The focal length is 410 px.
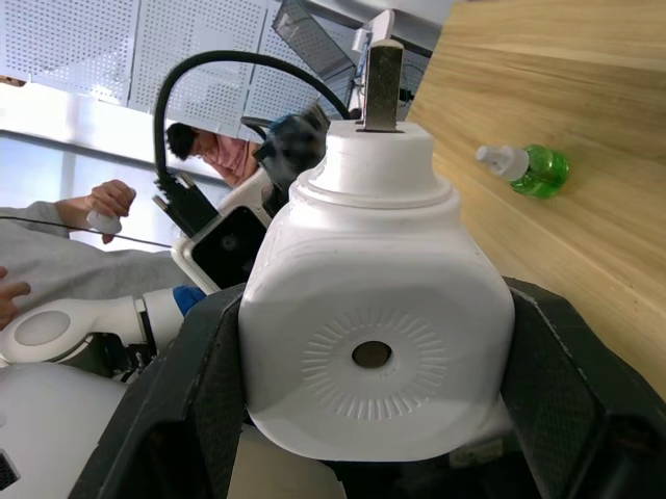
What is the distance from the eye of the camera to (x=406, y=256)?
0.074 m

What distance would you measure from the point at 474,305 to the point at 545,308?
0.50 inches

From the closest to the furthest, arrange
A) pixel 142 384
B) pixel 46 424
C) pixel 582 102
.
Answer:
pixel 142 384 < pixel 46 424 < pixel 582 102

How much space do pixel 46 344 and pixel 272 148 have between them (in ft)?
0.882

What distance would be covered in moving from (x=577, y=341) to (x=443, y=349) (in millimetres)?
24

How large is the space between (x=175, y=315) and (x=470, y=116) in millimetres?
404

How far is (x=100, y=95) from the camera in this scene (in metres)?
1.398

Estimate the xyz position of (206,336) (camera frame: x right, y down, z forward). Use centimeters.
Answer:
(-2.3, 1.5, 7.1)

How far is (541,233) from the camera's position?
36.5 cm

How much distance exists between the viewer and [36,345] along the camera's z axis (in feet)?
1.059

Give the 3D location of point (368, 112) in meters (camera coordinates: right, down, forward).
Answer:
(0.007, -0.027, 0.081)

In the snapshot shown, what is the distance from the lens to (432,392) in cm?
8.7

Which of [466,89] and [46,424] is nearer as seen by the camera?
[46,424]

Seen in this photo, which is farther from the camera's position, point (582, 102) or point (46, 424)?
point (582, 102)

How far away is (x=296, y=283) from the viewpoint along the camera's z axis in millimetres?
75

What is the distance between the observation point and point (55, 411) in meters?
0.276

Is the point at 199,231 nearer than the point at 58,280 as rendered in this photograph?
Yes

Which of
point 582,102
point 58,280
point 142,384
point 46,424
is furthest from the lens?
point 58,280

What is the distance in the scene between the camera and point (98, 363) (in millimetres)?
346

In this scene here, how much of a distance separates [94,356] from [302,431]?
0.324 meters

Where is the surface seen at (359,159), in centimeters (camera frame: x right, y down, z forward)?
(0.5, -1.7, 7.6)

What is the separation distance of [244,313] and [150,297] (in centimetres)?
32.1

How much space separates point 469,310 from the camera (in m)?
0.077
